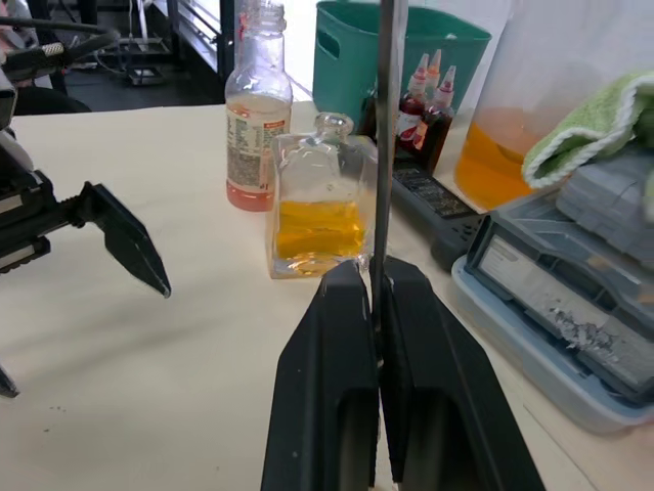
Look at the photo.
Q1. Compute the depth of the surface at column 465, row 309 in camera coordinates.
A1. 0.350 metres

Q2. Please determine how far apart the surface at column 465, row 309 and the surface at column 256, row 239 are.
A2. 0.204 metres

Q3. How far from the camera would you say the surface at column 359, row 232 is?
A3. 0.342 metres

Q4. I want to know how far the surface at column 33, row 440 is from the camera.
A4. 0.230 metres

